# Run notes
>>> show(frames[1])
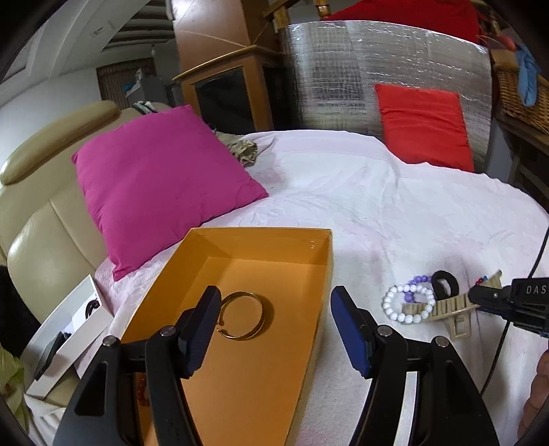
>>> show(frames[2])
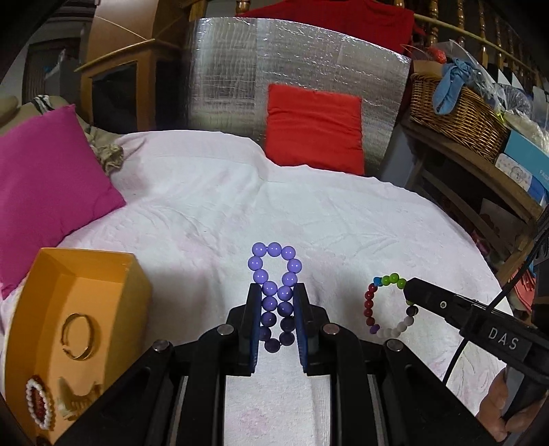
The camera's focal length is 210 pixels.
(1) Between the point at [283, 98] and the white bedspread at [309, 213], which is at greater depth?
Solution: the point at [283, 98]
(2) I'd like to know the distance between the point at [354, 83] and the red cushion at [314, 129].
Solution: approx. 33.9 cm
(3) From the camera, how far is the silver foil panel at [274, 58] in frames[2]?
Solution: approx. 65.2 cm
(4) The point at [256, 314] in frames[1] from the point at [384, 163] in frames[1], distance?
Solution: approx. 46.9 cm
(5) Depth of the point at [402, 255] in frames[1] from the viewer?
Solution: approx. 26.1 cm
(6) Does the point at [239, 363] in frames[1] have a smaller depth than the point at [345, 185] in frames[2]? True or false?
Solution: true
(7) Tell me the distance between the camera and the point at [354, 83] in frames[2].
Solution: approx. 70.3 cm
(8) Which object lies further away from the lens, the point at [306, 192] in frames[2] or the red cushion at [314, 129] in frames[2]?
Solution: the red cushion at [314, 129] in frames[2]
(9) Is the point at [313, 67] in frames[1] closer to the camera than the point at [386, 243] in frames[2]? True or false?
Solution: false
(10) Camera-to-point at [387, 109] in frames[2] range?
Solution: approx. 75.1 cm
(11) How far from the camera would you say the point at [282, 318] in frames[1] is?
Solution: approx. 22.2 cm
